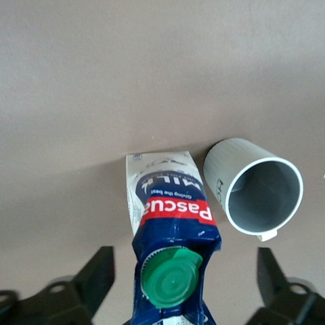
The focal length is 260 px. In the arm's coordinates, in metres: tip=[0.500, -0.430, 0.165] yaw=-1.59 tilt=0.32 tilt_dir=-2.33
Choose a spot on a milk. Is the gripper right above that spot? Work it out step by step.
Milk: pixel (168, 229)
Where the gripper would land: (185, 264)
Error right in the picture ≈ -0.010 m
Error up in the picture ≈ 0.032 m
Picture right, in the arm's axes = (cos(yaw), sin(yaw)) = (cos(-1.59), sin(-1.59)) = (-0.019, -1.000)
Picture up, in the arm's axes = (-sin(yaw), cos(yaw)) = (1.000, -0.019)
Move = error right * picture right + error up * picture up = -0.010 * (-0.019, -1.000) + 0.032 * (1.000, -0.019) = (0.032, 0.009) m
Target = tip + move = (0.500, -0.430) + (0.032, 0.009) = (0.532, -0.421) m
Length of the move = sqrt(0.032^2 + 0.009^2) = 0.033 m
Lined up (within 0.02 m)? 0.033 >= 0.02, so no
